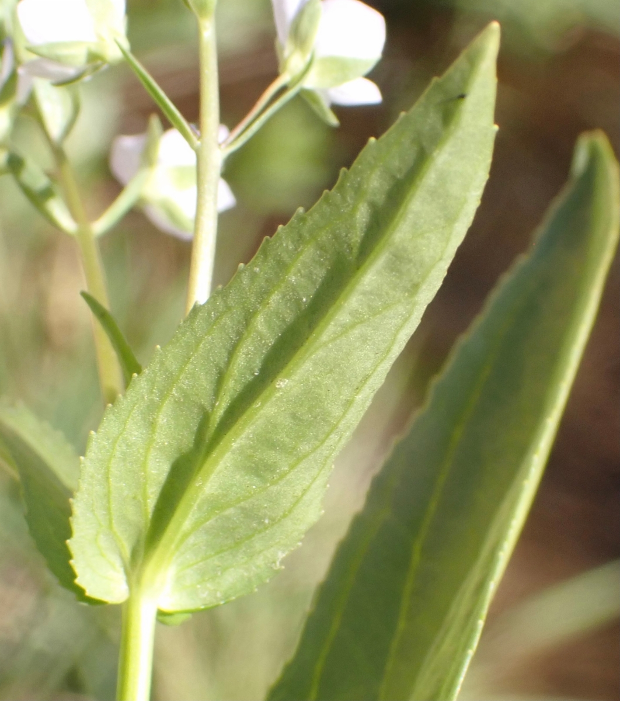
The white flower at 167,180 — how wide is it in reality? 1.0 cm
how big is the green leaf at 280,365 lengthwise 4.2 cm
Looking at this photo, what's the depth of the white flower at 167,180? 9.4 cm
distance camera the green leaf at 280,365 6.9 cm
